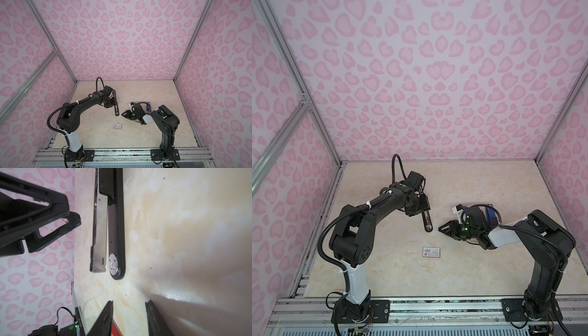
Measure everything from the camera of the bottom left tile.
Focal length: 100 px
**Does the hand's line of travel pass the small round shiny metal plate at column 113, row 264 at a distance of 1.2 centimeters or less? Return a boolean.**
False

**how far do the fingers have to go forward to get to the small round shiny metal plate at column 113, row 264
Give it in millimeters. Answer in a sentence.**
In the gripper's forward direction, the gap from the tips to the small round shiny metal plate at column 113, row 264 measures 52 millimeters.

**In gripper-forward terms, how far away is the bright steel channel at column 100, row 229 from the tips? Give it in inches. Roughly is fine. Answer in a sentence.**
Depth-wise, along the approach, the bright steel channel at column 100, row 229 lies in front of the fingers by 4 inches.

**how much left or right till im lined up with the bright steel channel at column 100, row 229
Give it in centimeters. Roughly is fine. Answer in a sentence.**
The lateral shift required before the jaws line up with the bright steel channel at column 100, row 229 is 4 centimeters to the left.

